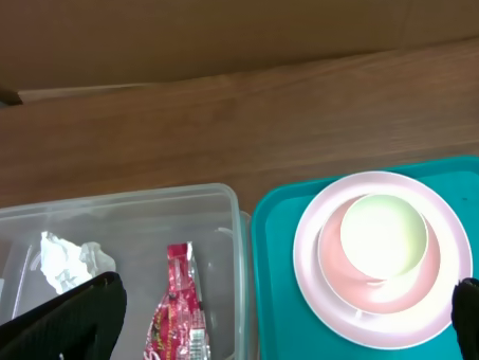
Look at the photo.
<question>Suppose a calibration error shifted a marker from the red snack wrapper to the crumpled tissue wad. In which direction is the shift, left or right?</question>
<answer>left</answer>
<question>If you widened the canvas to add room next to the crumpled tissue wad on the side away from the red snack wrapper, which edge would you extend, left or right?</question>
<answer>left</answer>
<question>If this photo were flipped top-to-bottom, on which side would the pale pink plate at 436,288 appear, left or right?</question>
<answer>right</answer>
